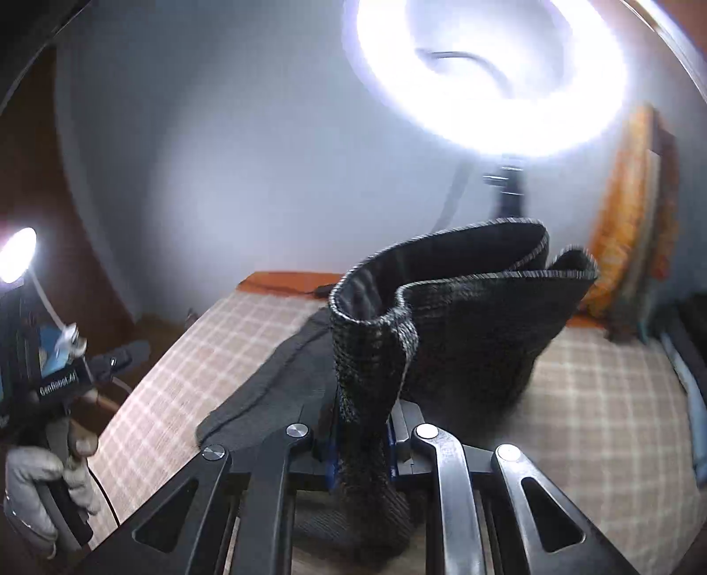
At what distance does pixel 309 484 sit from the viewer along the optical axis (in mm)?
64

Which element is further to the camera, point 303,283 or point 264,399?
point 303,283

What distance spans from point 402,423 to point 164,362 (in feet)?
1.595

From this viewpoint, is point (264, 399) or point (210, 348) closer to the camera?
point (264, 399)

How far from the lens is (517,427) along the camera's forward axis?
212 mm

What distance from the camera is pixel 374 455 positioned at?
0.089m

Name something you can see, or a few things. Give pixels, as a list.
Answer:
- pants [376, 367]

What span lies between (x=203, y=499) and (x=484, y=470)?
0.075 metres

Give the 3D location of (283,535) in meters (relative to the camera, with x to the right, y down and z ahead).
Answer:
(-0.015, 0.049, 0.042)

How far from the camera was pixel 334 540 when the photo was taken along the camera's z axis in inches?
5.75

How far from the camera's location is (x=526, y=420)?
8.44 inches

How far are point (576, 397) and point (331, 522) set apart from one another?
275mm

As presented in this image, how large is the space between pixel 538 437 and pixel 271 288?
0.476 m

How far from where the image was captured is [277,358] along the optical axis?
11.34 inches

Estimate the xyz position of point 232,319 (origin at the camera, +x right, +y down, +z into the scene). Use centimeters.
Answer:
(-21.6, 2.4, 45.2)

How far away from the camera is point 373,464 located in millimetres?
89

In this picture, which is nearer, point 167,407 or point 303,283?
point 167,407

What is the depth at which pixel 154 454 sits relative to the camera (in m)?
0.266
